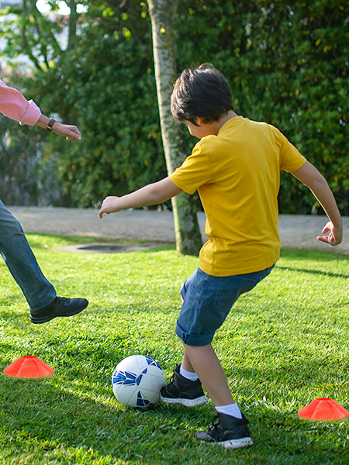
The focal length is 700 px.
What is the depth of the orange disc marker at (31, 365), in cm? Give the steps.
Edges: (3, 370), (54, 370)
Physical size across the line of sight ≈ 25.4 cm
Size in pixels = 54 - 3 = 51 px
Distance = focal length × physical size / size in pixels = 700 × 25.4 / 51 = 348.6 cm
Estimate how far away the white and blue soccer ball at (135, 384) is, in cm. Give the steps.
Edges: (111, 381), (165, 381)
Physical size across the line of sight ≈ 23.4 cm
Size in pixels = 165 - 111 = 54 px
Distance = focal length × physical size / size in pixels = 700 × 23.4 / 54 = 303.3 cm
